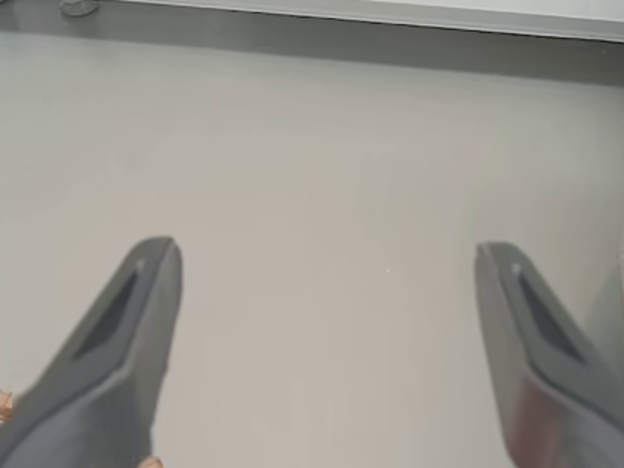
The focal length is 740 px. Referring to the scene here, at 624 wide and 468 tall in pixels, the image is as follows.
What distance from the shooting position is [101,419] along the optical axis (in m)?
0.082

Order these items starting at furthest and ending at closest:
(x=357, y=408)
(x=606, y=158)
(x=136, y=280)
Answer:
(x=606, y=158) > (x=357, y=408) > (x=136, y=280)

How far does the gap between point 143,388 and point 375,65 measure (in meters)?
0.624

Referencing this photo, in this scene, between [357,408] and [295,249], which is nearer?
[357,408]

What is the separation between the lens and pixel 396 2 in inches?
24.03

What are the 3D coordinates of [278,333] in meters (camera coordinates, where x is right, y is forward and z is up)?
(-0.023, 0.507, -0.068)

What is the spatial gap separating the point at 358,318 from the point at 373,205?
10.4cm

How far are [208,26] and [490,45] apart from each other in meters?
0.278

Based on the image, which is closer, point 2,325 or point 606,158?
point 2,325

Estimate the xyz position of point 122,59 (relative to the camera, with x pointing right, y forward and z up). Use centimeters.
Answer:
(-18.0, 69.0, 16.6)

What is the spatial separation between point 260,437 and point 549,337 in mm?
393

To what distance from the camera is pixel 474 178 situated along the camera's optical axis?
1.951ft

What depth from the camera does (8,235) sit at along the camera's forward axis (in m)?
0.559

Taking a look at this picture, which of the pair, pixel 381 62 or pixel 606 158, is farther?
pixel 381 62

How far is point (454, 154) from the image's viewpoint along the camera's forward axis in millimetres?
612

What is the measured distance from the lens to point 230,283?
53.2 centimetres

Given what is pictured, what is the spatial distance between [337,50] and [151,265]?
2.053 ft

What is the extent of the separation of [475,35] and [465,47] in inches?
0.96

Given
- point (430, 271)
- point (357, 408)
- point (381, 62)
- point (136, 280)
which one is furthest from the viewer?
point (381, 62)

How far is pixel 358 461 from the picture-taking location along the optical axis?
0.452 metres

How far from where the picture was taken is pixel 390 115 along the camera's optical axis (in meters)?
0.643

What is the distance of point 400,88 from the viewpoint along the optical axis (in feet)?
2.179

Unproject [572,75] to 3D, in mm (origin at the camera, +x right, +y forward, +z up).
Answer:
(238, 674, 145)
